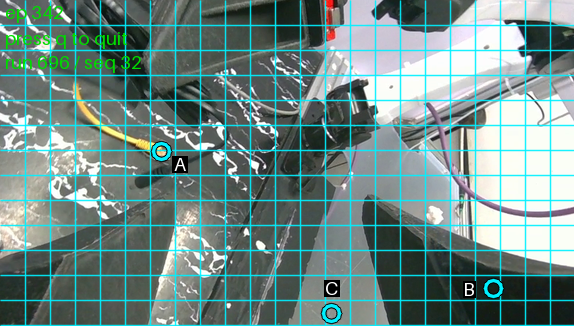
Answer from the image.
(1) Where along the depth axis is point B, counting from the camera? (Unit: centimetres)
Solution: 6.3 cm
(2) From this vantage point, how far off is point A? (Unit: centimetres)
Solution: 38.9 cm
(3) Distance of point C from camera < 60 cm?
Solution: yes
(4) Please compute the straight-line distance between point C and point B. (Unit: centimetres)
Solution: 46.4 cm
